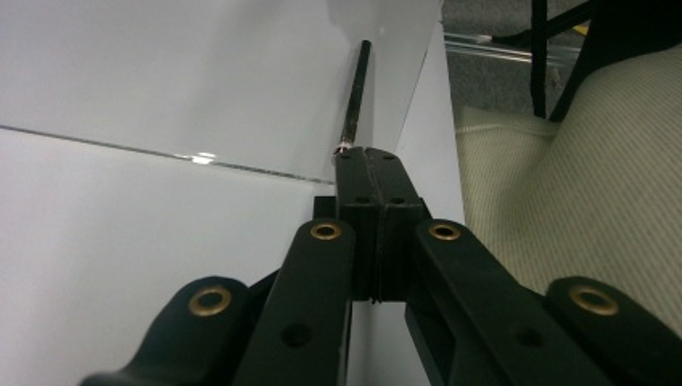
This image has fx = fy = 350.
Between the surface at [417, 229] and the rod near [357, 97], what's the distance?
approx. 6.4 cm
How far back from the surface at [242, 320] is the rod near [357, 97] along the optical axis?
approx. 6.6 cm
Determine the distance from the surface at [393, 18] to the surface at [568, 324].
approx. 15.2 cm
Please report the distance between the lens and the surface at [568, 324].
approx. 5.5 cm
Is the surface at [216, 306] at a shallower depth than the surface at [393, 18]? Write 1 for yes and 0 for no.
1
What is the direct line distance between the surface at [242, 320] and the surface at [597, 129]?
approx. 17.3 cm
